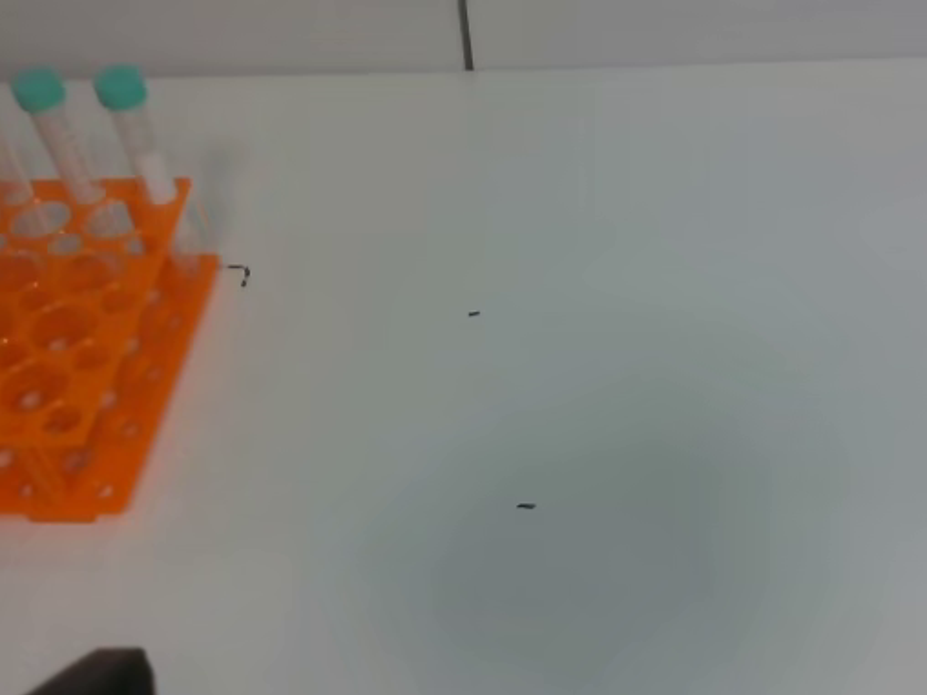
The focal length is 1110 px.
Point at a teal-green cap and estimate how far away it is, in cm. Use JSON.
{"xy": [119, 86], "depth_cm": 50.5}
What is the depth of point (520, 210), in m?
0.607
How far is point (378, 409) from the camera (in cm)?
51.2
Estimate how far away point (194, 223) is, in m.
0.605
